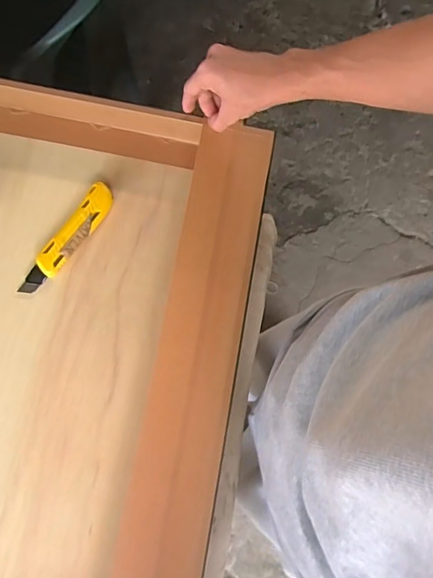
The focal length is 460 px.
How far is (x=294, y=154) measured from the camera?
1527mm

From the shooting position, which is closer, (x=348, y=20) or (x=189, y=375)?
(x=189, y=375)

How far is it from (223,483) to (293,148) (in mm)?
1246

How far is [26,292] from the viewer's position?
1.788 feet

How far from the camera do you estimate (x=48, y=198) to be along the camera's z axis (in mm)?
572

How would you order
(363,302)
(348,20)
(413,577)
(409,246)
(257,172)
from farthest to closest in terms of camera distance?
(348,20)
(409,246)
(257,172)
(363,302)
(413,577)

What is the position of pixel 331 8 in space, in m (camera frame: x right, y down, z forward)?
(0.410, -0.998, 1.623)

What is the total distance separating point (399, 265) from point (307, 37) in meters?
0.825

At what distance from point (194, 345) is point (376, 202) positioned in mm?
1152

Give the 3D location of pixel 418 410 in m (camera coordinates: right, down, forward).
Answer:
(0.102, 0.061, 0.230)

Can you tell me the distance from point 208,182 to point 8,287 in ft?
0.888

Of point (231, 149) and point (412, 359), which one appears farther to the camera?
point (231, 149)

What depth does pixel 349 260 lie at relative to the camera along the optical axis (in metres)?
1.409

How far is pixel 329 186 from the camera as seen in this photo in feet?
4.789

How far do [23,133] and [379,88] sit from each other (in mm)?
436

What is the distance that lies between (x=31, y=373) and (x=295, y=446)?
1.054ft

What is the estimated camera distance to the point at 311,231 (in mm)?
1423

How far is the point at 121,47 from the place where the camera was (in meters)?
1.091

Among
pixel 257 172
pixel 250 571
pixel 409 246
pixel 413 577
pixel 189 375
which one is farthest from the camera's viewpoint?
pixel 409 246

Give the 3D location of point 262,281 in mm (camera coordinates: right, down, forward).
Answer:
(59, -10, 589)

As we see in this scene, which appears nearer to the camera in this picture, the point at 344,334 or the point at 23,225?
the point at 344,334

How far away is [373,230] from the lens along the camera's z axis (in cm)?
144.4

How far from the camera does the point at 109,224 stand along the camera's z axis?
56.5 cm
